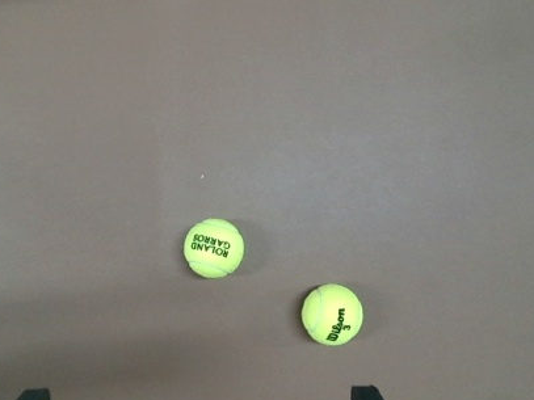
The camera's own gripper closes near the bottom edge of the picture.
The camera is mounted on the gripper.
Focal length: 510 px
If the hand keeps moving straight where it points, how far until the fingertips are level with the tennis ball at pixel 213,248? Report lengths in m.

0.395 m forward.

